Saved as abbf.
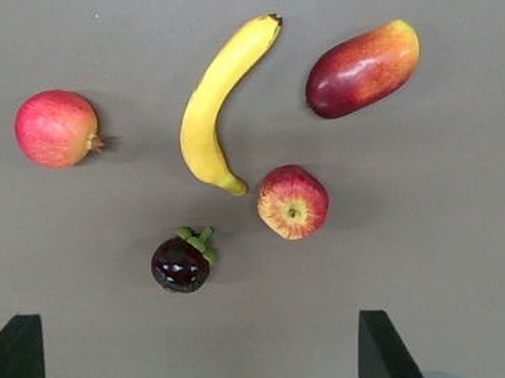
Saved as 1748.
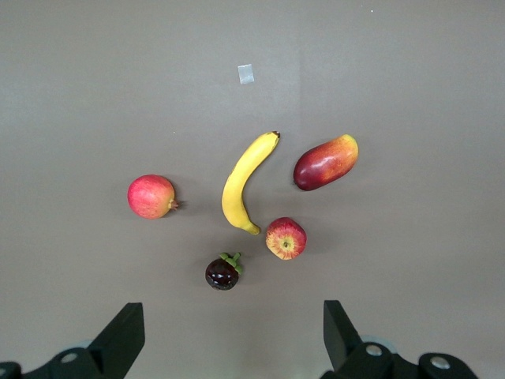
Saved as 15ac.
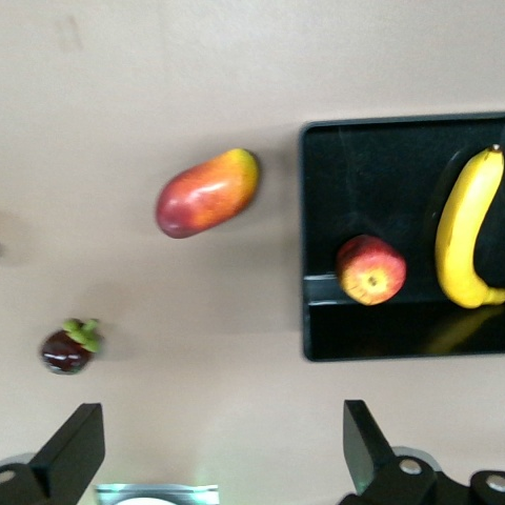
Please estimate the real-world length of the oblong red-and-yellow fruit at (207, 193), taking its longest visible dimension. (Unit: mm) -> About 119 millimeters.
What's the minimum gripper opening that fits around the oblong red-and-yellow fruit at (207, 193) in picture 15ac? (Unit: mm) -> About 62 millimeters.
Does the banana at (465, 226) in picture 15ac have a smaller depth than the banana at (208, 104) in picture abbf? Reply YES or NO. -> YES.
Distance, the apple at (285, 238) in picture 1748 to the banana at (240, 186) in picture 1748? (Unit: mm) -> About 118 millimeters.
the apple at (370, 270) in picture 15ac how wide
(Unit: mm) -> About 76 millimeters.
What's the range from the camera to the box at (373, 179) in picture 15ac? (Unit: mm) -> About 447 millimeters.
